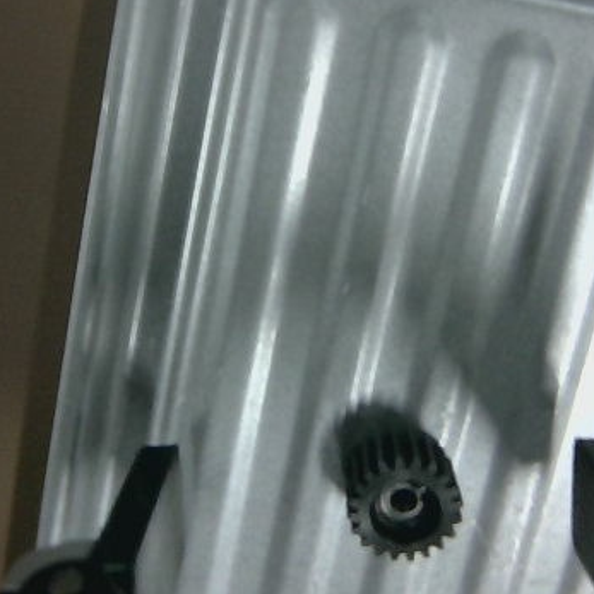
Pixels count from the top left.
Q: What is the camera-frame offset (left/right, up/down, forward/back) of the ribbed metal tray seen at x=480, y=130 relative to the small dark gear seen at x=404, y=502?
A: 1.3 centimetres right, then 7.2 centimetres up, then 0.9 centimetres back.
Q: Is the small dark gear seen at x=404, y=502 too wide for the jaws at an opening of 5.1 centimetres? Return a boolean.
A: False
